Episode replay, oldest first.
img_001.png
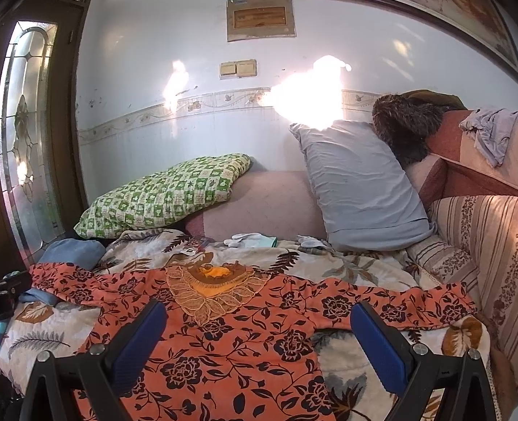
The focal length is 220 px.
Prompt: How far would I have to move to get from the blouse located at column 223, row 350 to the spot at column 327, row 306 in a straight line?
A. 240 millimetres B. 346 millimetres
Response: A

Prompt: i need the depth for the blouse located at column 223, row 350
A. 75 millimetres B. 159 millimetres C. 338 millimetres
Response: C

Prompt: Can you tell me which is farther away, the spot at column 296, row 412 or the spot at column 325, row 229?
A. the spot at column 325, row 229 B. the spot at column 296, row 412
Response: A

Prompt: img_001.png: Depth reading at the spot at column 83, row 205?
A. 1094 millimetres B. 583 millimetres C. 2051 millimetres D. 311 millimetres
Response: A

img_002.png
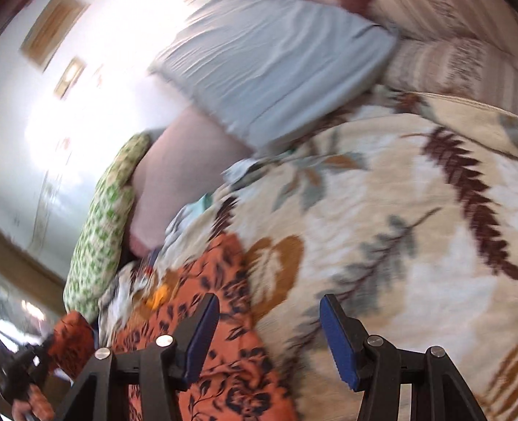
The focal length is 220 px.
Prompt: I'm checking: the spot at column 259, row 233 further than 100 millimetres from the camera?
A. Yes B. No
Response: A

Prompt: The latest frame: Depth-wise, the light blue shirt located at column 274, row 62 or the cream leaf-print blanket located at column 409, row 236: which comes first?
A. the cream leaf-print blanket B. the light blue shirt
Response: A

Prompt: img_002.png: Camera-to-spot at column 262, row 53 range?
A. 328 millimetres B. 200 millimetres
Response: A

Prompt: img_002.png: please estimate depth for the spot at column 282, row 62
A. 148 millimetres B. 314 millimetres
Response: B

